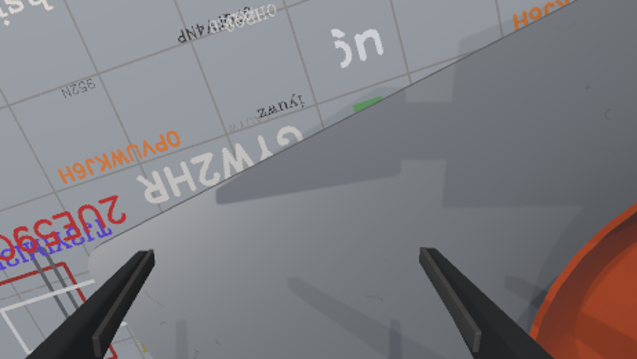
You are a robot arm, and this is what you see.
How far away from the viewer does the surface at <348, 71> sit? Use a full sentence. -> The distance between the lens and the surface at <348, 71> is 6.3 in.
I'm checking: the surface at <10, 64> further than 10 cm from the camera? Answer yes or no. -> yes
